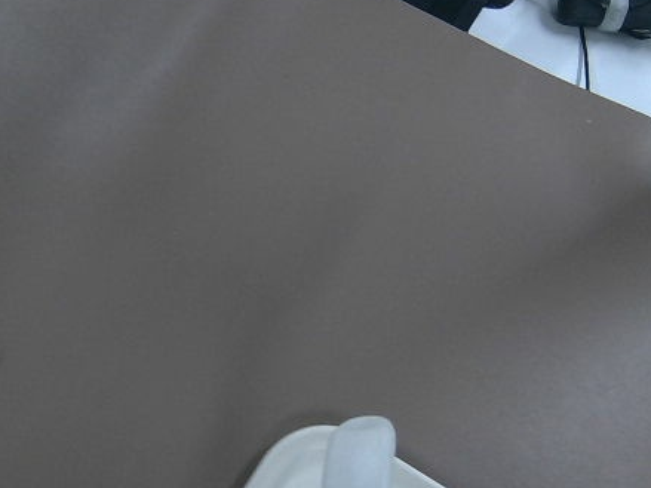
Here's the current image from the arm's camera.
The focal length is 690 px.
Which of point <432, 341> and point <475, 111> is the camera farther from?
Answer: Point <475, 111>
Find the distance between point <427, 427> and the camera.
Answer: Approx. 34.7 centimetres
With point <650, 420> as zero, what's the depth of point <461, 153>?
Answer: Approx. 6.3 centimetres
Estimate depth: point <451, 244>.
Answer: Approx. 39.9 centimetres
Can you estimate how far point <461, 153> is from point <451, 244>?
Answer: Approx. 6.4 centimetres
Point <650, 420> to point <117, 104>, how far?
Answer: Approx. 34.6 centimetres
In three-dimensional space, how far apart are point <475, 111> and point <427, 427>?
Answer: Approx. 20.6 centimetres
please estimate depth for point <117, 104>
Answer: Approx. 41.0 centimetres
